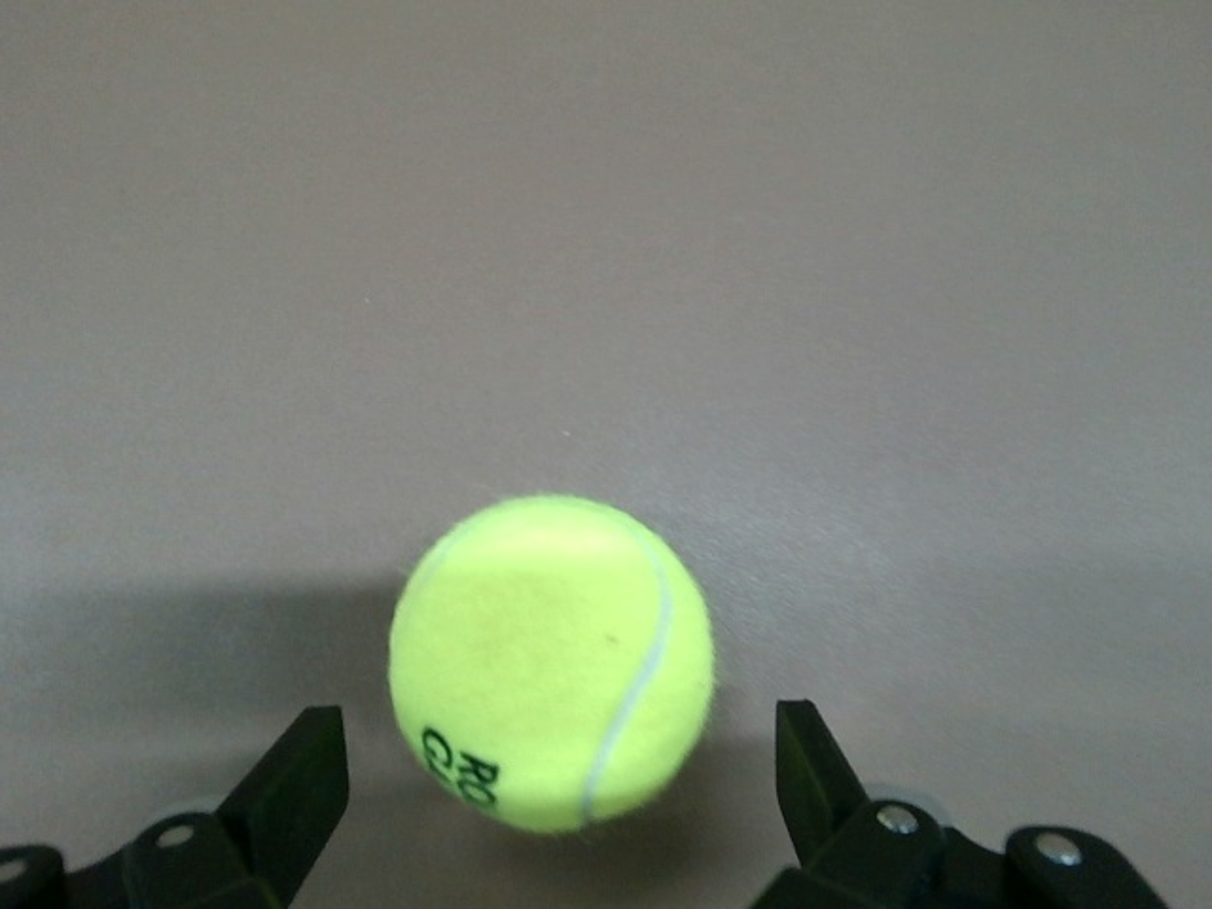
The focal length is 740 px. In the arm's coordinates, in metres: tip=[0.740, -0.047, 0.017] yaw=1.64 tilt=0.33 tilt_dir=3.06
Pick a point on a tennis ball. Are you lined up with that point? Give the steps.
Tennis ball: at (550, 673)
Where the gripper would land: (562, 724)
Offset right in the image ≈ -0.002 m
Offset up in the image ≈ 0.014 m
Image right, in the arm's axes = (cos(yaw), sin(yaw)) = (cos(1.64), sin(1.64)) = (-0.069, 0.998)
Image up, in the arm's axes = (-sin(yaw), cos(yaw)) = (-0.998, -0.069)
Move = offset right × image right + offset up × image up = -0.002 × (-0.069, 0.998) + 0.014 × (-0.998, -0.069) = (-0.014, -0.003) m
Goal = tip + move = (0.740, -0.047) + (-0.014, -0.003) = (0.726, -0.050) m
Length of the move = √((-0.014)² + (-0.003)²) = 0.014 m
Lined up (within 0.02 m)? 0.014 < 0.02, so yes
